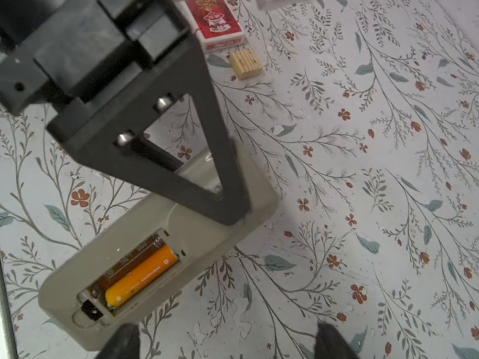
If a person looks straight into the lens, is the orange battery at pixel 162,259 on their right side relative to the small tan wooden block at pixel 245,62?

yes

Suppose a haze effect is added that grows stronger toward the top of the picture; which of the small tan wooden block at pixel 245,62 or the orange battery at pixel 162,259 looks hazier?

the small tan wooden block

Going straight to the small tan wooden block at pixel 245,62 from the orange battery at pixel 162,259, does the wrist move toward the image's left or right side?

right

